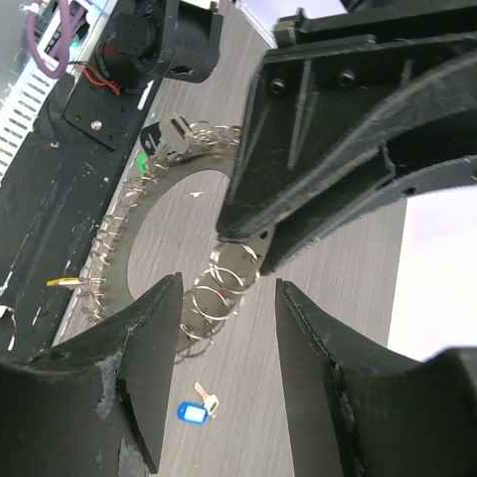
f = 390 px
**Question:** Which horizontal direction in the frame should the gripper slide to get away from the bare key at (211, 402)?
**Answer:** Right.

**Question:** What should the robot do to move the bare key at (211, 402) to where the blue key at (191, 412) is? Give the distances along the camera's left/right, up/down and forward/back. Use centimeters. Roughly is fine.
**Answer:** 2 centimetres to the left, 0 centimetres down, 3 centimetres back.

